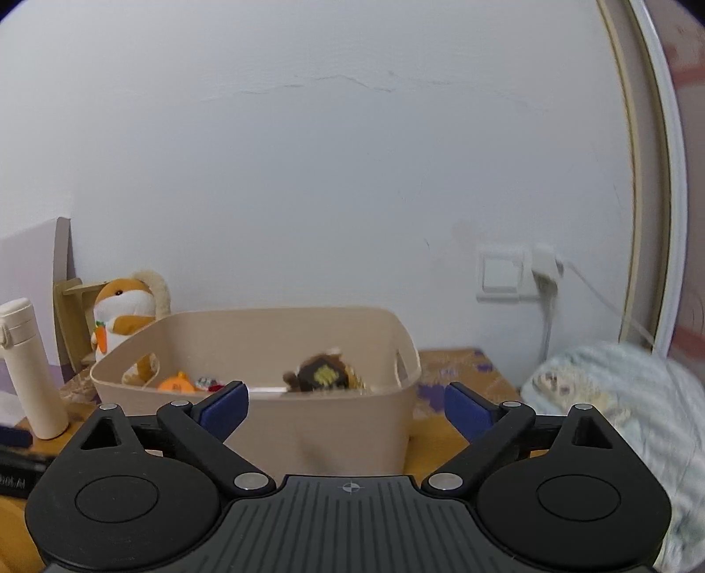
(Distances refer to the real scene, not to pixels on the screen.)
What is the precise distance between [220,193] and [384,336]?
342 mm

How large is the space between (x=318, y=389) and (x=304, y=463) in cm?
8.1

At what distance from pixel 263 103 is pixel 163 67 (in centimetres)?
23.0

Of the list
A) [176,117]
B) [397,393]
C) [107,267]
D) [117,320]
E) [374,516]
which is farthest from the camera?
[107,267]

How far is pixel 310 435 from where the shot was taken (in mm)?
214

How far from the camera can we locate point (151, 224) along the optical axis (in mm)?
484

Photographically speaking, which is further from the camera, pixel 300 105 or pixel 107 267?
pixel 107 267

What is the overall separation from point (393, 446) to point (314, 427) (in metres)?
0.064

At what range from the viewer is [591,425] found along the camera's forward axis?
72 mm

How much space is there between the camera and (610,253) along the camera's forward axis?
50.9cm

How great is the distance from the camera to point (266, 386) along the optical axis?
1.373ft

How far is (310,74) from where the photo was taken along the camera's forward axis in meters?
0.424

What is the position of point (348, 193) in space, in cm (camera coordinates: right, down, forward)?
(-0.4, -17.5, 48.2)

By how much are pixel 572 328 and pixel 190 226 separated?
734 millimetres

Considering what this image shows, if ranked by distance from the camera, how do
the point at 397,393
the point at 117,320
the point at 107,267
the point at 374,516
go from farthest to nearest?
the point at 107,267, the point at 117,320, the point at 397,393, the point at 374,516

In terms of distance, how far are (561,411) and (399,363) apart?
243 millimetres

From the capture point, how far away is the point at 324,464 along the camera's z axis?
0.226 meters

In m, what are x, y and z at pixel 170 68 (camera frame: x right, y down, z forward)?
(-0.322, -0.428, 0.402)

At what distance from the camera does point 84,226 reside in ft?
1.557

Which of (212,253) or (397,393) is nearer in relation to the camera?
(397,393)

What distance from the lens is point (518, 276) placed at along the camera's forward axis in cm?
51.7

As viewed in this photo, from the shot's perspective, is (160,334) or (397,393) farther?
(160,334)

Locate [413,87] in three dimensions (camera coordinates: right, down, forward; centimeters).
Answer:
(9.9, -35.1, 43.2)
